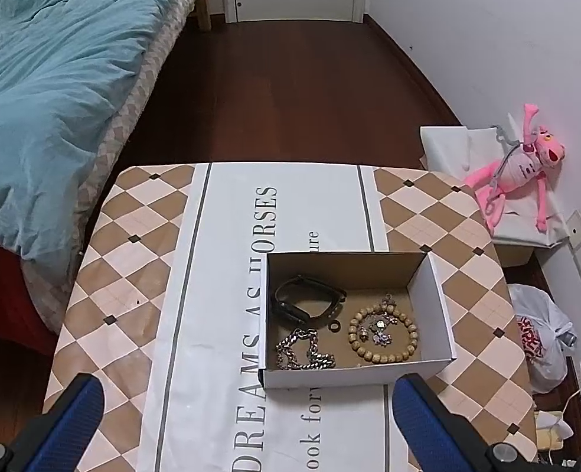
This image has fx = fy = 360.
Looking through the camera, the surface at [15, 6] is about 1140 mm away.
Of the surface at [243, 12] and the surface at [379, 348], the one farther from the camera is the surface at [243, 12].
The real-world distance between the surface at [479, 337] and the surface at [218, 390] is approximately 309 mm.
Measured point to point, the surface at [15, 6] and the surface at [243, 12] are 1447 mm apart.
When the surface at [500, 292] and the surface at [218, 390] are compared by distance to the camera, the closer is the surface at [218, 390].
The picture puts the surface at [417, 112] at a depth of 1511 mm.
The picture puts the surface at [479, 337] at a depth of 385 mm.
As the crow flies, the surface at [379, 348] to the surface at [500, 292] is 199 mm.
